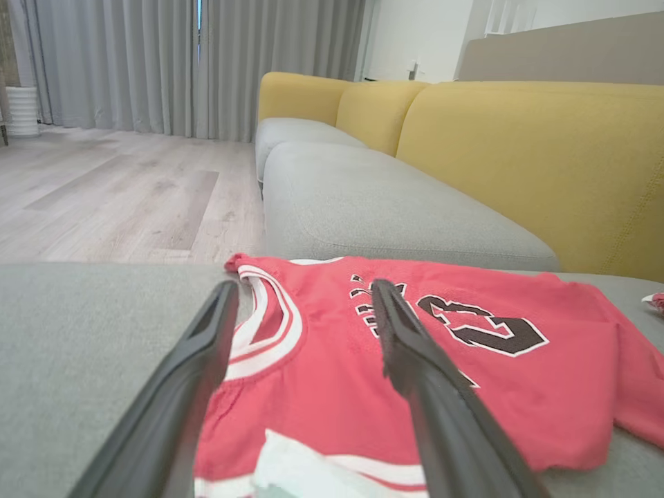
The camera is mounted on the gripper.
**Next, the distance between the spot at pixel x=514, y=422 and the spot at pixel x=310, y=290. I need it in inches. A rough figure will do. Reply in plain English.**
The distance of the spot at pixel x=514, y=422 from the spot at pixel x=310, y=290 is about 7 in.

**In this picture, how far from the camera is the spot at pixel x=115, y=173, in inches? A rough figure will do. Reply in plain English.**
Judging by eye, the spot at pixel x=115, y=173 is 73 in from the camera.

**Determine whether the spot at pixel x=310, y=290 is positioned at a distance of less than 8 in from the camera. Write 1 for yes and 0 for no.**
0

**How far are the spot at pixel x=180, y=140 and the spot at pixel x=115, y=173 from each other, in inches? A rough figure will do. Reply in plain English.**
As the crow flies, the spot at pixel x=180, y=140 to the spot at pixel x=115, y=173 is 52 in.

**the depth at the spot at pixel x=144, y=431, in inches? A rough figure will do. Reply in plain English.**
The range from the camera to the spot at pixel x=144, y=431 is 2 in.

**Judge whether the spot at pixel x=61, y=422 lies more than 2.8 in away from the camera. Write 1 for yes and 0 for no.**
1

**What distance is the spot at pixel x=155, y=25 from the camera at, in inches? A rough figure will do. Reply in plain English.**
The camera sees the spot at pixel x=155, y=25 at a depth of 113 in.

